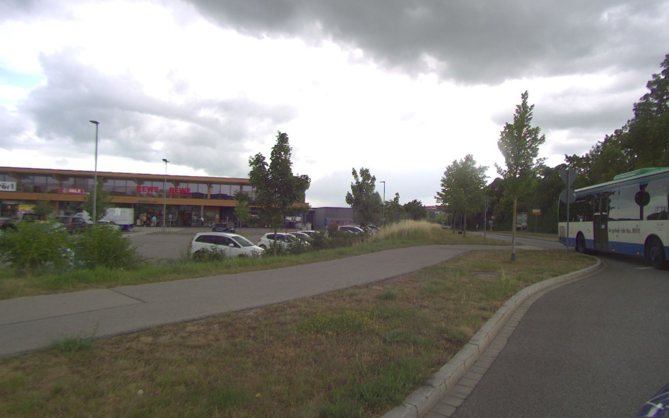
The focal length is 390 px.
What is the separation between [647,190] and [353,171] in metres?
20.7

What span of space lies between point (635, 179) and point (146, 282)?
604 inches

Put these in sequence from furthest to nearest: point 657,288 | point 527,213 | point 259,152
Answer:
1. point 527,213
2. point 259,152
3. point 657,288

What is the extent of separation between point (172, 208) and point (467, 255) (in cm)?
5849

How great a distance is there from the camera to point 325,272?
363 inches

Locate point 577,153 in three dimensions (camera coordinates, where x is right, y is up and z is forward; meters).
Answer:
(37.91, 8.35, 59.75)

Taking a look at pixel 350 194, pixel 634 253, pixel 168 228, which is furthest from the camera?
pixel 168 228

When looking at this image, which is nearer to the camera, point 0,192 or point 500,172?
point 500,172

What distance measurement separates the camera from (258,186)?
17.0 m

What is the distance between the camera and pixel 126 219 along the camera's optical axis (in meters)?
47.6

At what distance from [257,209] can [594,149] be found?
1937 inches

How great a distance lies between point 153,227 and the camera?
5542 cm

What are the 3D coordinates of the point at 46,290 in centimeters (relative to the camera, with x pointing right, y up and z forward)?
(-492, -133, 680)

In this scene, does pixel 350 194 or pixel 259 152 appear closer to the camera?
pixel 259 152

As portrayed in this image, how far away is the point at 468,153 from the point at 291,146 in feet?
56.1

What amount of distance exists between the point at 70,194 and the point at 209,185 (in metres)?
19.8

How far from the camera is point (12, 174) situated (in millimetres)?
61619

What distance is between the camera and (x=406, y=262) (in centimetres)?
1143

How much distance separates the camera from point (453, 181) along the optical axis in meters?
28.7

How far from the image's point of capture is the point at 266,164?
17206mm

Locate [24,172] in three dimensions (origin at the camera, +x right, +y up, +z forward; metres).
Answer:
(-48.63, 5.57, 62.79)

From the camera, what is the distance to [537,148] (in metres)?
12.8

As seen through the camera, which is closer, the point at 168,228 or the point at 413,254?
the point at 413,254
